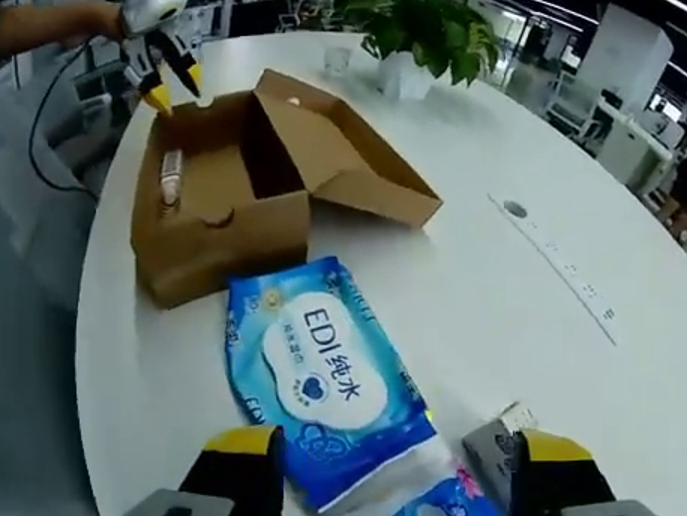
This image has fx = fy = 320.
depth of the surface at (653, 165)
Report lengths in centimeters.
Around 178.3 centimeters

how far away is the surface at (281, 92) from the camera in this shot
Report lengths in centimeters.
Around 44.9 centimeters

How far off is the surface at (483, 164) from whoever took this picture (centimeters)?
Around 52.1 centimeters

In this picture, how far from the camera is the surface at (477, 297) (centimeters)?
Around 31.0 centimeters

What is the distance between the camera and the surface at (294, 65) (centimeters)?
Around 84.9 centimeters

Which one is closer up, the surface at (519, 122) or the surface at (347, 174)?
The surface at (347, 174)

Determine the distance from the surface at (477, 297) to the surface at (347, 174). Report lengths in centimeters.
Around 18.8 centimeters

